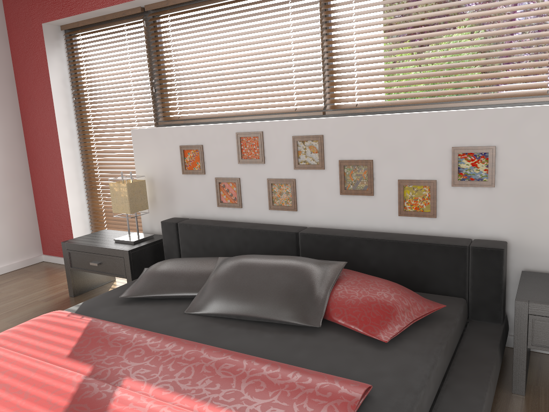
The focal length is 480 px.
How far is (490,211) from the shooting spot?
2.36 meters

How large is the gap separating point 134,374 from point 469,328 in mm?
1527

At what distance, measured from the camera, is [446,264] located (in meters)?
2.33

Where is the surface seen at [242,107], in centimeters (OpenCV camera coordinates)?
(-22, -69, 332)

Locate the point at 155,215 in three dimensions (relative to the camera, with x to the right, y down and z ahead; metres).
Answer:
(-0.89, 0.07, 3.56)

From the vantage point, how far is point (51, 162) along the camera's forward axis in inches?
167

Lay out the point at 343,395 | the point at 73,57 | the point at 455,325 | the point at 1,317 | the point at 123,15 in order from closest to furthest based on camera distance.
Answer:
the point at 343,395
the point at 455,325
the point at 1,317
the point at 123,15
the point at 73,57

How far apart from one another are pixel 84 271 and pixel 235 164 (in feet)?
4.47

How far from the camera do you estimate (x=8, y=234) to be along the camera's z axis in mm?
4284

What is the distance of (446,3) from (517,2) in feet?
1.14

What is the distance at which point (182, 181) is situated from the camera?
3.36m

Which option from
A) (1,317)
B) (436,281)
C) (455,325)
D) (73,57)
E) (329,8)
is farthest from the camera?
(73,57)

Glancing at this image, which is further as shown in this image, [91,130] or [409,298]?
[91,130]

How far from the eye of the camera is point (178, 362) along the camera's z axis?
1794mm

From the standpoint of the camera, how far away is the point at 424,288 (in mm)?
2415

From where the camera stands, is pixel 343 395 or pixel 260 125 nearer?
pixel 343 395

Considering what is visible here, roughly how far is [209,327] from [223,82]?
192 centimetres

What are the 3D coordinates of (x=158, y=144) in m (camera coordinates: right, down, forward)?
(-0.83, -0.44, 3.40)

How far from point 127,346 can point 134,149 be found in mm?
1925

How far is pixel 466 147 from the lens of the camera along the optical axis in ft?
7.71

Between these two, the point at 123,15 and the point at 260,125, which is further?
the point at 123,15

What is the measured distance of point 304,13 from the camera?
3012 millimetres

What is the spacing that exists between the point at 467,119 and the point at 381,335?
45.7 inches
